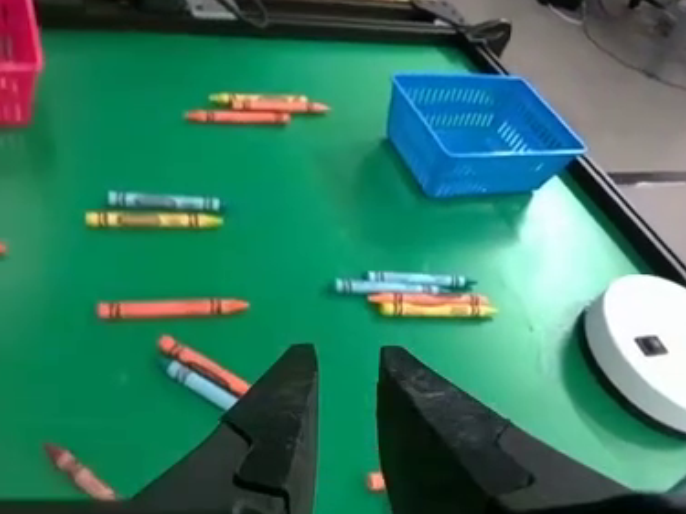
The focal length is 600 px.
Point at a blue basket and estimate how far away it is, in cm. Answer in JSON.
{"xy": [482, 138], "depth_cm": 59.1}
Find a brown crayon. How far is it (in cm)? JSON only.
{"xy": [72, 467], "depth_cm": 29.0}
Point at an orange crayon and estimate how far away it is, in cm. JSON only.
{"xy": [214, 306], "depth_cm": 37.6}
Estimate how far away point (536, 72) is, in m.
2.756
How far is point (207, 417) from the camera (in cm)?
33.0
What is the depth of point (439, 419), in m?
0.077
